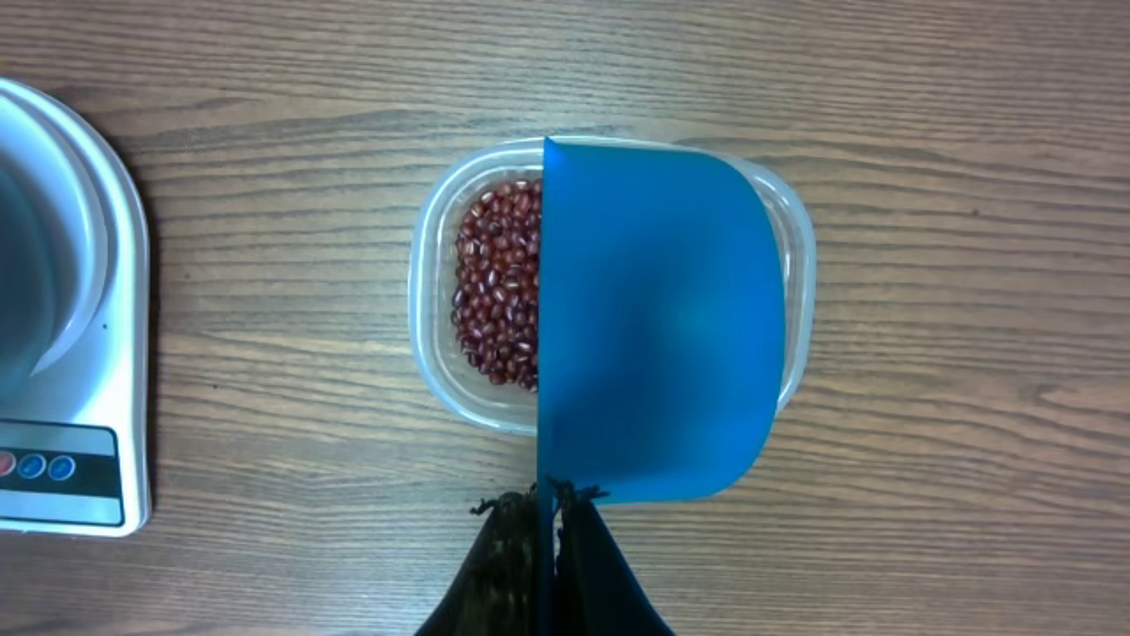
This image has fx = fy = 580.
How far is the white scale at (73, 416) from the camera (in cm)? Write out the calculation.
True size ≈ 20.9 cm
Opposite edges: (75, 113), (75, 532)
Size in pixels = 532 - 113 = 419 px
Distance from the camera = focal length * true size / size in pixels = 580 * 20.9 / 419 = 28.9 cm
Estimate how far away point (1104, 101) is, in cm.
29.5
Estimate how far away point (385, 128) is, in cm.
28.8
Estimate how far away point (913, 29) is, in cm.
28.9
